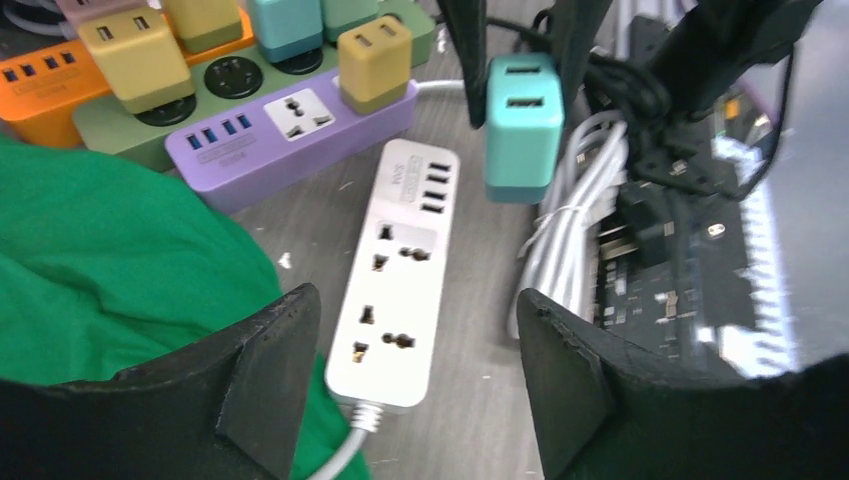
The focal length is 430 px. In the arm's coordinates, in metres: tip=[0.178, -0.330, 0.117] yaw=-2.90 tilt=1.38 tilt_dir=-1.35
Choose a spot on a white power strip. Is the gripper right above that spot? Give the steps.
White power strip: pixel (381, 350)
Spot straight below the gripper: (402, 351)
Offset right in the picture ≈ -0.009 m
Offset up in the picture ≈ -0.001 m
Picture right, in the arm's axes = (cos(yaw), sin(yaw)) = (cos(-2.90), sin(-2.90)) = (-0.971, -0.239)
Picture up, in the arm's axes = (-sin(yaw), cos(yaw)) = (0.239, -0.971)
Move = offset right * picture right + offset up * picture up = -0.009 * (-0.971, -0.239) + (-0.001) * (0.239, -0.971) = (0.008, 0.003) m
Goal = tip + move = (0.178, -0.330) + (0.008, 0.003) = (0.186, -0.327) m
Distance to move = sqrt(0.008^2 + 0.003^2) = 0.009 m
Lined up (within 0.02 m)? 0.009 < 0.02, so yes
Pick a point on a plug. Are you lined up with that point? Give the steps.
Plug: pixel (526, 114)
Spot straight below the gripper: (402, 351)
Offset right in the picture ≈ 0.034 m
Offset up in the picture ≈ 0.053 m
Picture right, in the arm's axes = (cos(yaw), sin(yaw)) = (cos(-2.90), sin(-2.90)) = (-0.971, -0.239)
Picture up, in the arm's axes = (-sin(yaw), cos(yaw)) = (0.239, -0.971)
Move = offset right * picture right + offset up * picture up = 0.034 * (-0.971, -0.239) + 0.053 * (0.239, -0.971) = (-0.020, -0.060) m
Goal = tip + move = (0.178, -0.330) + (-0.020, -0.060) = (0.158, -0.390) m
Distance to move = sqrt((-0.020)^2 + (-0.060)^2) = 0.063 m
Lined up (within 0.02 m)? 0.063 >= 0.02, so no
